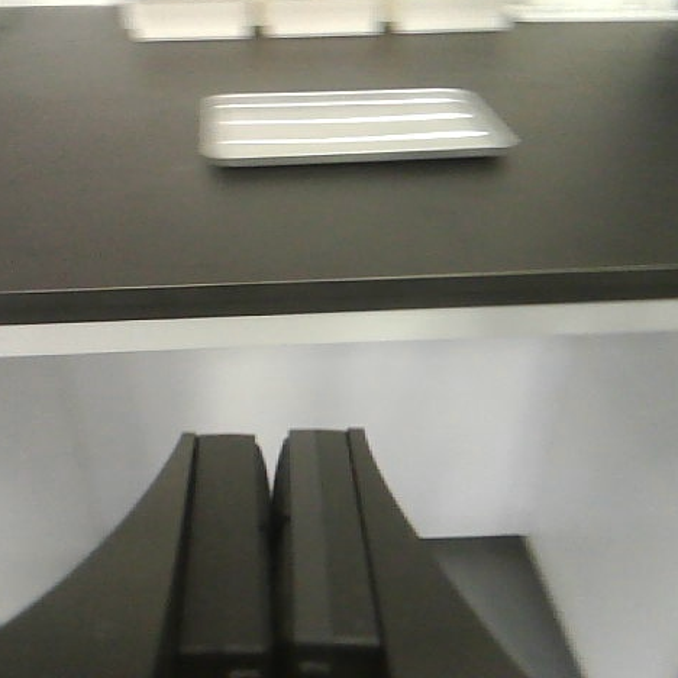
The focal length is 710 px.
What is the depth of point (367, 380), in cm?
106.9
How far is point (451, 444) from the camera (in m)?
1.160
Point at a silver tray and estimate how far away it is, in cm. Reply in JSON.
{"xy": [388, 123], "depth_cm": 60.5}
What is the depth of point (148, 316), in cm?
42.7
